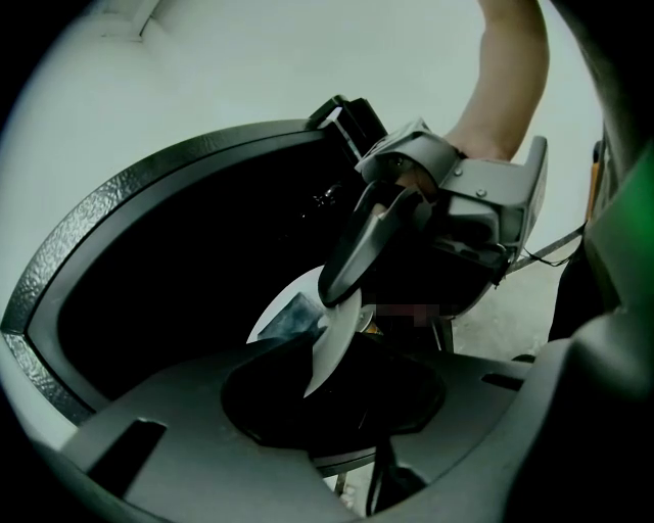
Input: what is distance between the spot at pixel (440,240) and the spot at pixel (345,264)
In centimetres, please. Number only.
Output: 9
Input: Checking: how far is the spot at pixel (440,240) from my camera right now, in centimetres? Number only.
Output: 11
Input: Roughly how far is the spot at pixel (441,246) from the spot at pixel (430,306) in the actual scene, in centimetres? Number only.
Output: 5
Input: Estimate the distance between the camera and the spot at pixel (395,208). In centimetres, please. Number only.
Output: 11
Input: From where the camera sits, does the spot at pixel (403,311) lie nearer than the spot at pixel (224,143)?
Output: No
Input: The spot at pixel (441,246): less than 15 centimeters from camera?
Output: Yes
